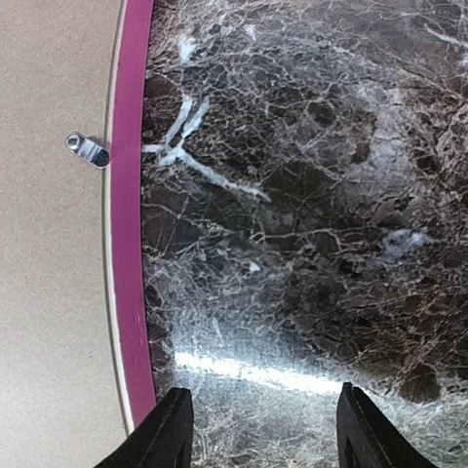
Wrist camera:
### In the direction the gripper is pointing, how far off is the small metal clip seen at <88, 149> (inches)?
2.6in

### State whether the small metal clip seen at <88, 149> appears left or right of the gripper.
Left

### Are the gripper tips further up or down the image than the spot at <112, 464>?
Up

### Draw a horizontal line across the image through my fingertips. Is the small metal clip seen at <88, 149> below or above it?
Above

